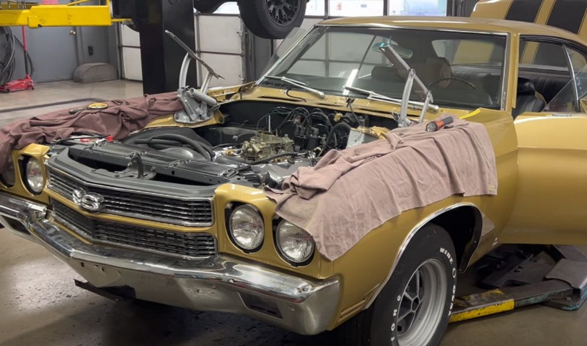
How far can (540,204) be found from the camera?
10.6 ft

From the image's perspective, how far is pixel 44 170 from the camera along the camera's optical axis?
3.03m

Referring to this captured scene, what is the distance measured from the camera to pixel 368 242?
7.55 ft

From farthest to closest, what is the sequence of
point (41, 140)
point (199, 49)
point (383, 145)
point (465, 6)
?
point (199, 49)
point (465, 6)
point (41, 140)
point (383, 145)

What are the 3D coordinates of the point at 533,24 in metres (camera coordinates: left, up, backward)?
(-1.48, 0.91, -3.97)

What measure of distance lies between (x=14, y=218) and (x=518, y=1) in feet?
15.3

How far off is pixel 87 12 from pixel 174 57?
142cm

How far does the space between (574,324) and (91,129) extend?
274cm

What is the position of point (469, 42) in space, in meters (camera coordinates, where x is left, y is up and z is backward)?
(-1.01, 0.75, -3.68)

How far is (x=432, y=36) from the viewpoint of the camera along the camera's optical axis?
12.1 ft

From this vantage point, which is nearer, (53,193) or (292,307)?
(292,307)

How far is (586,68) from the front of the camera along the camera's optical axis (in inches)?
150

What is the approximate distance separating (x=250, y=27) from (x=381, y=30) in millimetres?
2258

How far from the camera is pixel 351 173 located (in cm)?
235

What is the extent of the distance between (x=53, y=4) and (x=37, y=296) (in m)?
5.54

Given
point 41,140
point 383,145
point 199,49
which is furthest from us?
point 199,49

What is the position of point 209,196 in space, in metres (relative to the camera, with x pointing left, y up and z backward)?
(0.32, -0.09, -2.41)

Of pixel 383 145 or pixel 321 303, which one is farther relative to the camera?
pixel 383 145

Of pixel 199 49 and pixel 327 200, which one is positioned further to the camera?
pixel 199 49

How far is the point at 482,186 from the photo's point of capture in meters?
2.88

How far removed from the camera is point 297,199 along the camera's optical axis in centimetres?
226

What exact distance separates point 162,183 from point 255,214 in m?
0.43

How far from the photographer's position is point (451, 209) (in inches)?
108
